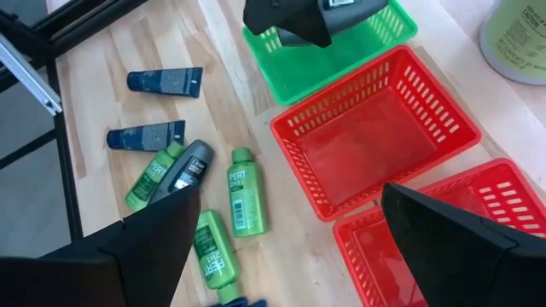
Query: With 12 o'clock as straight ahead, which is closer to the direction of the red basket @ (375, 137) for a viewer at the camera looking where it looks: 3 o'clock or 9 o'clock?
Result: 3 o'clock
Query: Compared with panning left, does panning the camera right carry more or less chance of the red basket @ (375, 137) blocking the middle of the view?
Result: more
